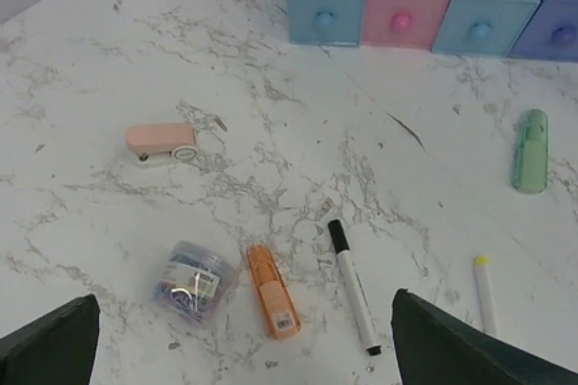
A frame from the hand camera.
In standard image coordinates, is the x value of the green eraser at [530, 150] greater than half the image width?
Yes.
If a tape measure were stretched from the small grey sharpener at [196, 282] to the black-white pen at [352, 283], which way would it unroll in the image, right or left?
Right.
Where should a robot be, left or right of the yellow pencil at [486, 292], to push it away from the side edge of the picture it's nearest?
Right.
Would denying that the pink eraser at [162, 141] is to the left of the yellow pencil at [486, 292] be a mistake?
Yes.
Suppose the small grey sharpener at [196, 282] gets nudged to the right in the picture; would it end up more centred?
Yes.
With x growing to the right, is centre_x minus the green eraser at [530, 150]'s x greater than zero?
No.
